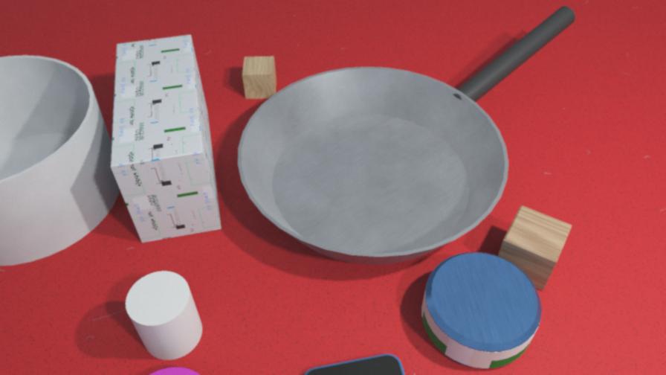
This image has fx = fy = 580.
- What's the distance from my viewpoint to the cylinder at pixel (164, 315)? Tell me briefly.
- 40.1 cm from the camera.
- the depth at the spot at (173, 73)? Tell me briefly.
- It's roughly 51.2 cm from the lens.
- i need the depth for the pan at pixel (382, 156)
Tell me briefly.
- I'd say 57.1 cm.
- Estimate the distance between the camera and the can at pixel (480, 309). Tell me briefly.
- It's about 42.0 cm away.
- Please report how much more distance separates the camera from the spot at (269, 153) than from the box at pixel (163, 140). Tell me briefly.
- The spot at (269, 153) is farther by 10.5 cm.
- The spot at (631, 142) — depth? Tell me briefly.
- Close to 58.8 cm.
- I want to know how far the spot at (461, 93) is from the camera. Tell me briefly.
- Depth: 57.1 cm.
